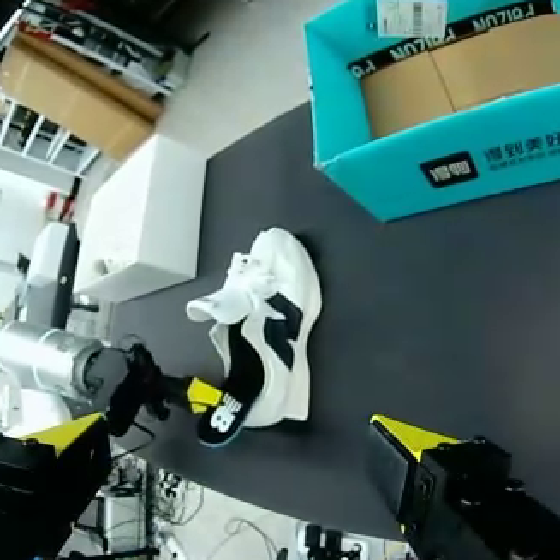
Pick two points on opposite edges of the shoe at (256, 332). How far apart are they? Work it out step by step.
True size ~ 23.5 cm
Opposite edges: (249, 255), (266, 425)
Size in pixels = sqrt((266 - 249)**2 + (425 - 255)**2) = 171 px
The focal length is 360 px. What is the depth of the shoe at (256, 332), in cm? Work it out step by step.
Distance = focal length * true size / size in pixels = 360 * 23.5 / 171 = 49.5 cm
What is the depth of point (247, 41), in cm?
241.2
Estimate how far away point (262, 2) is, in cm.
244.6
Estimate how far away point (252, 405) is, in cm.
42.4
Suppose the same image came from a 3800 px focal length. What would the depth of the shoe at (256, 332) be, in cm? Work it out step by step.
Distance = focal length * true size / size in pixels = 3800 * 23.5 / 171 = 522.2 cm
